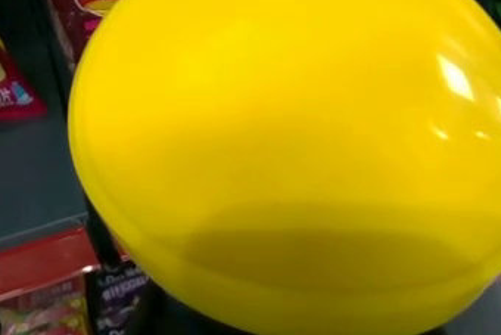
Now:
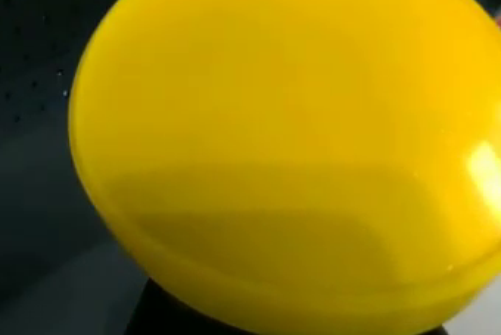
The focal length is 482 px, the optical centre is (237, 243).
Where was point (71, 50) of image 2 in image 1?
out of view
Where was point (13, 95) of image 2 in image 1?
out of view
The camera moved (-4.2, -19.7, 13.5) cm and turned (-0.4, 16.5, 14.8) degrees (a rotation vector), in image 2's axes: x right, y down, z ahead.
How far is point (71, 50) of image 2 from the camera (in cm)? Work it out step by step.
Same point in image 1: out of view, so can't triangulate
Estimated depth ≈ 41.7 cm
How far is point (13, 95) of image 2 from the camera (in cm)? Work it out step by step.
Same point in image 1: out of view, so can't triangulate
Estimated depth ≈ 40.4 cm
